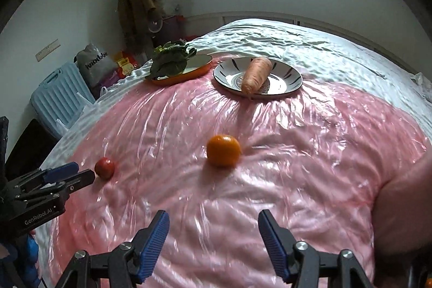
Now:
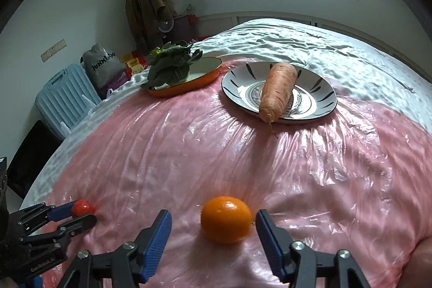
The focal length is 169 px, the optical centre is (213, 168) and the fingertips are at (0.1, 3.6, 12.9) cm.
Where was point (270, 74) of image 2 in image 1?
[249, 65]
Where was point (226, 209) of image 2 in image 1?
[224, 139]
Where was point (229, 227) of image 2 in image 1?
[226, 150]
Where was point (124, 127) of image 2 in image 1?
[137, 106]
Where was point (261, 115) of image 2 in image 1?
[242, 90]
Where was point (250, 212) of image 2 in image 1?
[239, 145]
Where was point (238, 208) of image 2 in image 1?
[232, 140]
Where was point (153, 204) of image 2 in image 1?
[170, 149]
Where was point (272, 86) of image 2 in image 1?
[250, 73]
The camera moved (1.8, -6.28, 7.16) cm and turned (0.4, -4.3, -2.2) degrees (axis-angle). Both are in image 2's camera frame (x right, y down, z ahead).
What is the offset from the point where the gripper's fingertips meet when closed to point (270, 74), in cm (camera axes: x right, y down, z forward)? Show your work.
Same point in image 1: (249, 65)
Lens distortion: too large to triangulate
Estimated depth ≈ 22.4 cm
Right of the camera ≈ 8.9 cm
Down from the camera ≈ -14.7 cm
Offset = (right, down, depth) - fingertips = (8.9, -14.7, 22.4) - (0.1, 3.6, 12.9) = (8.8, -18.3, 9.5) cm
Would closing now pinch that exact spot? no
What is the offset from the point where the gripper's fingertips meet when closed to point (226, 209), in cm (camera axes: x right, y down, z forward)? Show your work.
Same point in image 1: (224, 139)
Lens distortion: small
With the camera's turn undone = (224, 139) rotated by (-0.4, 4.3, 2.2) degrees = (238, 141)
Parallax in y = 141 - 209 = -68 px
Pixels from centre = 141 - 168 = -27 px
Depth = (focal length · move down - pixels from centre · move ahead) / parallax = (169 · (-6.28) - (-27) · 7.16) / (-68) = (-1061.32 - (-193.32)) / (-68) = -868 / (-68) = 12.8 cm
Right of the camera = (x - centre x) · depth / focal length = (226 - 213) · 12.8 / 169 = 1.0 cm
Down from the camera = (y - centre y) · depth / focal length = (209 - 168) · 12.8 / 169 = 3.1 cm
Offset = (right, down, depth) - fingertips = (1.0, 3.1, 12.8) - (0.1, 3.6, 12.9) = (0.9, -0.5, -0.1) cm
Would closing now pinch that exact spot? yes
